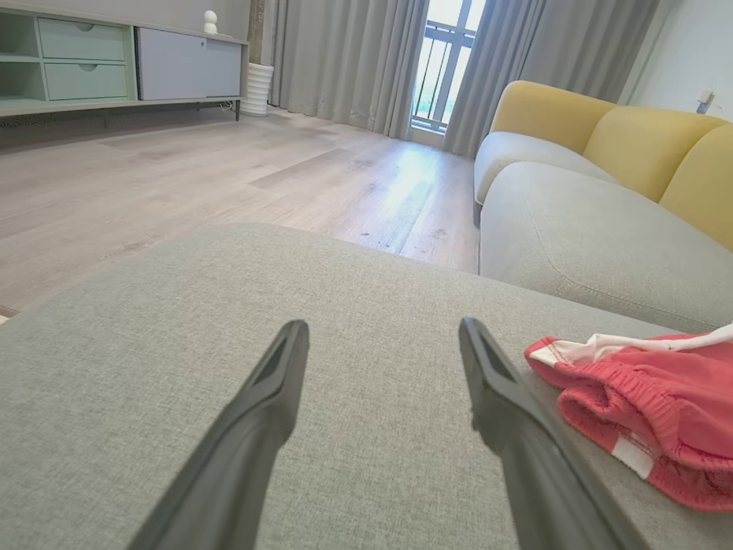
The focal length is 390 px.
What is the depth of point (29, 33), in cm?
127.8
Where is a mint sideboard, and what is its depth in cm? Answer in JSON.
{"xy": [35, 72], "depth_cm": 134.4}
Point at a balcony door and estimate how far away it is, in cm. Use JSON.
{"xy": [442, 63], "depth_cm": 332.3}
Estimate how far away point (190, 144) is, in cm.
193.4
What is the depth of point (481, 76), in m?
3.151
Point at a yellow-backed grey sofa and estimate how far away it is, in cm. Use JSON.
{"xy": [626, 252], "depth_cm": 64.8}
